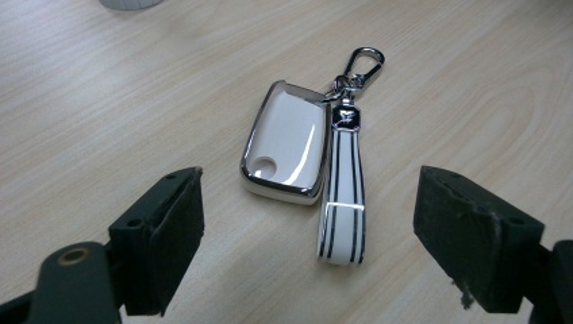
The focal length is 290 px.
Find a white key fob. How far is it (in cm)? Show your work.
Pixel: (283, 158)
Edge pixels: (251, 131), (326, 154)
Apparent size = √((326 - 251)² + (154 - 131)²) = 78 px
Physical size ≈ 4.1 cm
Distance = focal length · physical size / apparent size = 290 · 4.1 / 78 = 15.2 cm
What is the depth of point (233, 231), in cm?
13.8
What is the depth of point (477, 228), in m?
0.069
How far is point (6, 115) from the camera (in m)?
0.168
